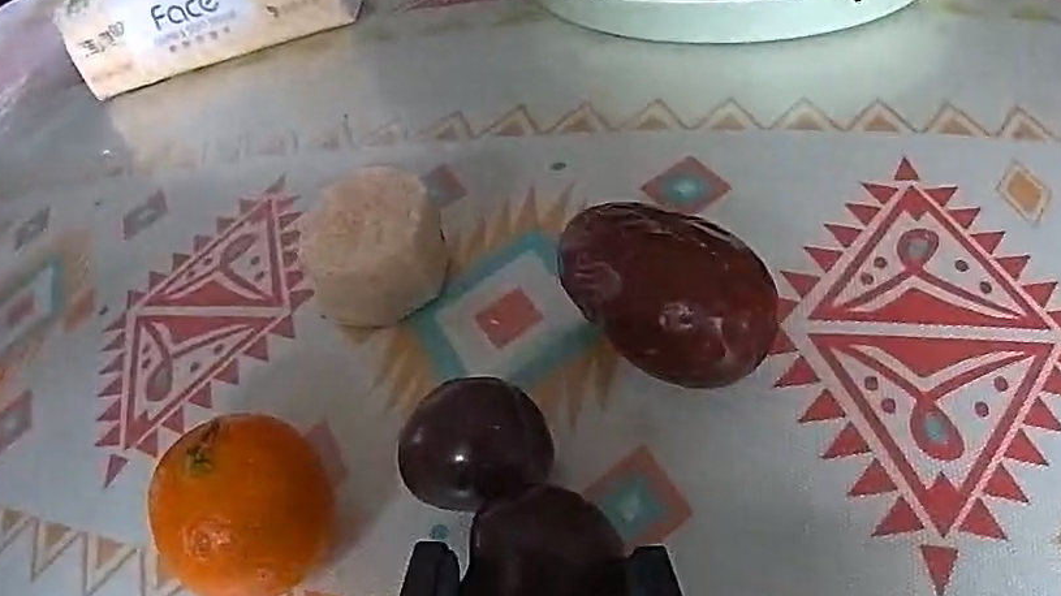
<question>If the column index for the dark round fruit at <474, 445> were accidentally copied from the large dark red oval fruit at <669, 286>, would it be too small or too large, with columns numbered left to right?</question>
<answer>Too large.</answer>
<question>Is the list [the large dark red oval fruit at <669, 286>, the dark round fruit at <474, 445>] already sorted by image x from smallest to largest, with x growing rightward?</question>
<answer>No.</answer>
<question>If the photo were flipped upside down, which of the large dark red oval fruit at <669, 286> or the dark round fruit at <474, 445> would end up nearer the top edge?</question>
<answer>The dark round fruit.</answer>
